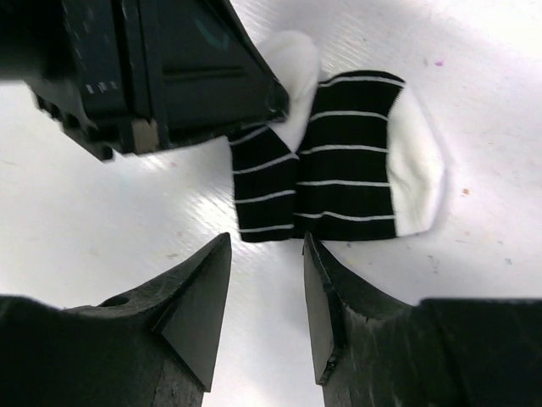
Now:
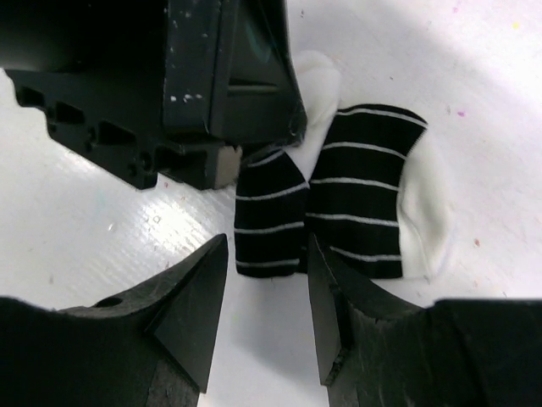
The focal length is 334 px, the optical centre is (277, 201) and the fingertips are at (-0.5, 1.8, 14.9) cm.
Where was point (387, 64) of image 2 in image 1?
[361, 28]
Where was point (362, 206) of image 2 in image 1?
[349, 170]
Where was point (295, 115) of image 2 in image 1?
[271, 93]
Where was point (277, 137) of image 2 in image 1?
[250, 115]
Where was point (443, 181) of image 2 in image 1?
[426, 135]
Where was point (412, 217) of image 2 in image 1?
[400, 175]
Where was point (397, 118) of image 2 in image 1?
[375, 81]
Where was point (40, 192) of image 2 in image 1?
[77, 178]
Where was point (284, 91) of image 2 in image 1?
[252, 73]
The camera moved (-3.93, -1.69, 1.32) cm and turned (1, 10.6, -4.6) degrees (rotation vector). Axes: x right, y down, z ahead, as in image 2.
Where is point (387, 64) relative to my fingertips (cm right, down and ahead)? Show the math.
In image 1: (361, 28)
Lens distortion: small
Without the rotation = (361, 28) rotated by (-1, -10.6, 4.6) degrees = (310, 45)
Parallax in x = 310 − 387 = -77 px
Pixels from centre = 310 − 277 = 33 px
Depth = (focal length × move right − pixels from centre × move ahead) ÷ parallax = (334 × (-3.93) − 33 × 1.32) ÷ (-77) = (-1312.62 − 43.56) ÷ (-77) = -1356.18 ÷ (-77) = 17.6 cm
Right of the camera = (x − centre x) × depth ÷ focal length = (387 − 277) × 17.6 ÷ 334 = 5.8 cm
Down from the camera = (y − centre y) × depth ÷ focal length = (64 − 201) × 17.6 ÷ 334 = -7.2 cm
From the fingertips = (right, down, depth) − fingertips = (5.8, -7.2, 17.6) − (-0.5, 1.8, 14.9) = (6.3, -9.0, 2.7) cm
Between the fingers? no
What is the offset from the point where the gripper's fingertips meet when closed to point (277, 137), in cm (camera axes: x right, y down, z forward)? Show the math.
In image 1: (250, 115)
Lens distortion: small
Without the rotation = (250, 115) rotated by (-1, -10.6, 4.6) degrees = (194, 114)
Parallax in x = 194 − 277 = -83 px
Pixels from centre = 194 − 277 = -83 px
Depth = (focal length × move right − pixels from centre × move ahead) ÷ parallax = (334 × (-3.93) − (-83) × 1.32) ÷ (-83) = (-1312.62 − (-109.56)) ÷ (-83) = -1203.06 ÷ (-83) = 14.5 cm
Right of the camera = (x − centre x) × depth ÷ focal length = (277 − 277) × 14.5 ÷ 334 = 0.0 cm
Down from the camera = (y − centre y) × depth ÷ focal length = (137 − 201) × 14.5 ÷ 334 = -2.8 cm
From the fingertips = (right, down, depth) − fingertips = (0.0, -2.8, 14.5) − (-0.5, 1.8, 14.9) = (0.5, -4.6, -0.4) cm
Between the fingers? no
